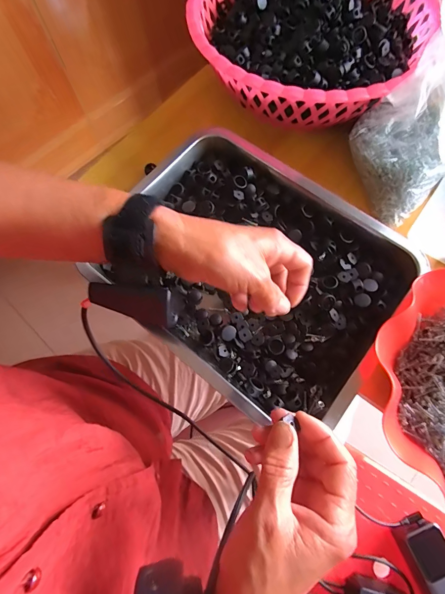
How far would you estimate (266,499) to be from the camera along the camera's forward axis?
0.193m

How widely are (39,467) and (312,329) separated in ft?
0.864

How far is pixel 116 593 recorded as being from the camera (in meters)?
0.266

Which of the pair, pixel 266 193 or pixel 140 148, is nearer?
pixel 266 193

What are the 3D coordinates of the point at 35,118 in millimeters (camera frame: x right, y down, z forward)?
(-497, -476, 858)

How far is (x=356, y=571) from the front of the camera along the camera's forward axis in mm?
469

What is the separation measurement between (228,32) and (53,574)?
0.555 m

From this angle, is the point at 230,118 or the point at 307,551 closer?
the point at 307,551

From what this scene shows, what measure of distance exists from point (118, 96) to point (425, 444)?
1.143m

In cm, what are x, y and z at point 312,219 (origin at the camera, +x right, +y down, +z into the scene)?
(10.2, -8.8, 36.5)

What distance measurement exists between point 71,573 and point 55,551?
37 mm

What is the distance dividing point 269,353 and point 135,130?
0.362 m

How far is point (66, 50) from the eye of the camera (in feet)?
4.835

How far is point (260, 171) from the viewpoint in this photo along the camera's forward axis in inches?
15.23

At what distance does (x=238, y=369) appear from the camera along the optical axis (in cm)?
31.7

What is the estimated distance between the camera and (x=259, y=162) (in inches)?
15.32

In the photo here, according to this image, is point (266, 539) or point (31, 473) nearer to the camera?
point (266, 539)

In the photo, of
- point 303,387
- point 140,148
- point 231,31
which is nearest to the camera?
point 303,387

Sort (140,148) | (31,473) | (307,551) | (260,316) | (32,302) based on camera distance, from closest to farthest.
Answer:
(307,551)
(31,473)
(260,316)
(140,148)
(32,302)

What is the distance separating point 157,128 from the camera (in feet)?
1.507

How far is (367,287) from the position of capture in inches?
13.54

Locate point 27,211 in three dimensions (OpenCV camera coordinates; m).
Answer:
(-0.125, -0.055, 0.207)

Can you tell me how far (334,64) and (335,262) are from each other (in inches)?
8.85
